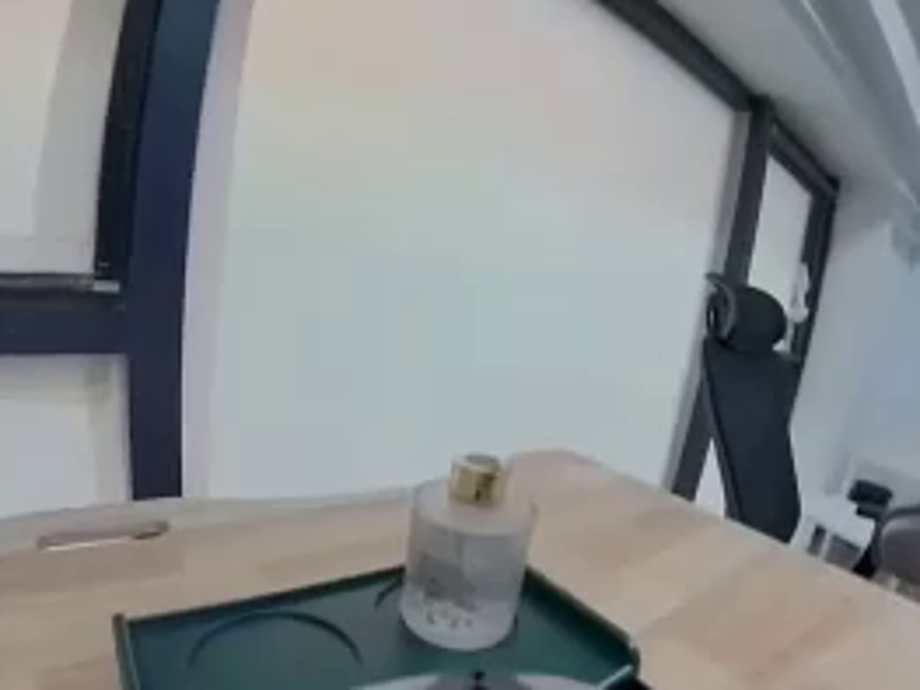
**Please check if the bottle at pixel [466, 527]'s width goes beyond 40 millimeters. Reply YES or NO.**
YES.

**how long is the thing, the bottle at pixel [466, 527]
A rough figure will do.**
97 millimeters.

